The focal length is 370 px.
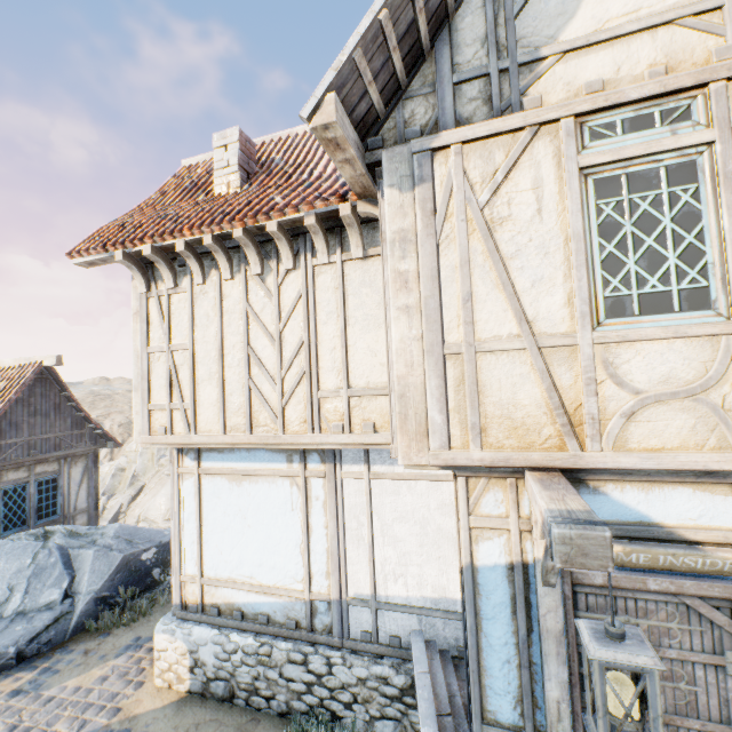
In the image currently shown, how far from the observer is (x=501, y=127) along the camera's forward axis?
10.4 ft

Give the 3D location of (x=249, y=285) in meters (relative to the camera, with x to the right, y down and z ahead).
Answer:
(-1.69, -1.17, 5.32)

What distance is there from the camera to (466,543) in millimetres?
3330

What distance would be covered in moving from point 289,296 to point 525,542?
13.1 ft

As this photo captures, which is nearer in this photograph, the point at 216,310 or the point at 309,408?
the point at 309,408

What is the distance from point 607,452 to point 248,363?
436cm

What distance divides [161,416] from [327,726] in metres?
4.97

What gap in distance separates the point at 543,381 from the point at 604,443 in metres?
0.65

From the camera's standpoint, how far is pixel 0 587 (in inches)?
300

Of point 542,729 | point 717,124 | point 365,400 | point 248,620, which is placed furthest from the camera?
point 248,620

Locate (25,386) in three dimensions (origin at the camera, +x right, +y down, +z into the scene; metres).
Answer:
(-9.65, 0.57, 10.38)

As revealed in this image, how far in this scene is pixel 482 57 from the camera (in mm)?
3502

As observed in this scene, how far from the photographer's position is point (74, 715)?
18.1 ft

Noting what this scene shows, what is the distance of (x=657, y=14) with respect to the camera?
3047 millimetres

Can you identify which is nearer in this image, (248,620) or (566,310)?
(566,310)

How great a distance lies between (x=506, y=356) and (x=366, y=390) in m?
2.00

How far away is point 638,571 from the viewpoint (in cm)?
296

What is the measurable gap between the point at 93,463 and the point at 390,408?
13549 mm

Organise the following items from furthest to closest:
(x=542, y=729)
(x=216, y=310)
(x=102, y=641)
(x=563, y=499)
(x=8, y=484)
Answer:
(x=8, y=484) → (x=102, y=641) → (x=216, y=310) → (x=542, y=729) → (x=563, y=499)

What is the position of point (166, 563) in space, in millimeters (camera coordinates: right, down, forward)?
(-5163, 5104, 9469)

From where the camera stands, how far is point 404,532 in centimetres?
510

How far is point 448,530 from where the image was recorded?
4.92 meters
